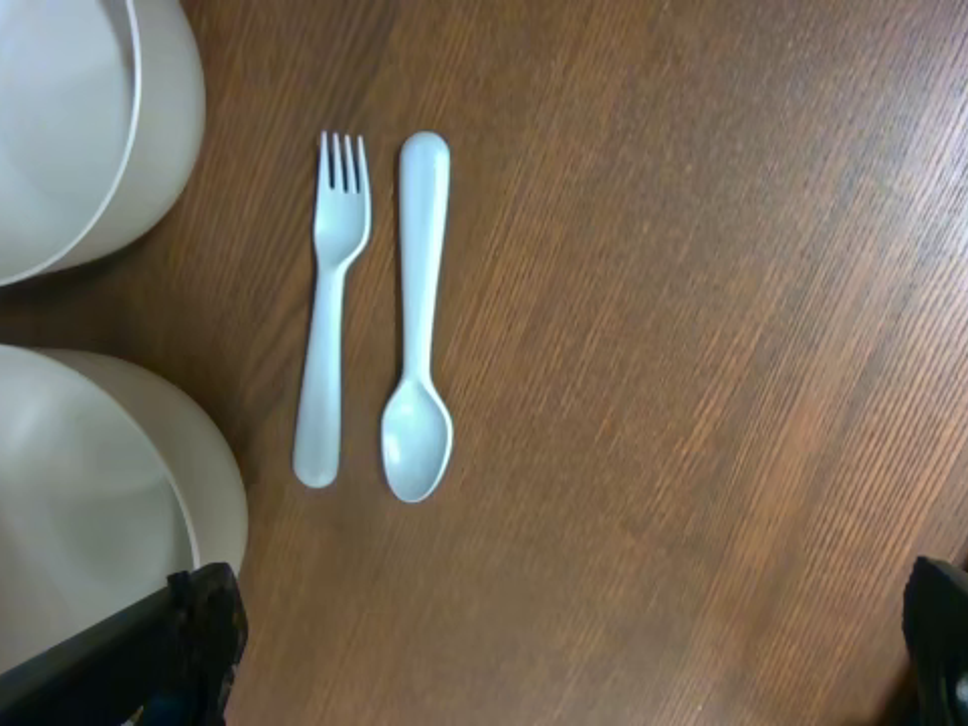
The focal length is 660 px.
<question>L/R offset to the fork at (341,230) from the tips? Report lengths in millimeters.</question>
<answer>97 to the left</answer>
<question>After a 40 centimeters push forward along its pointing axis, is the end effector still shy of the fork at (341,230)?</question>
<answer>No.</answer>
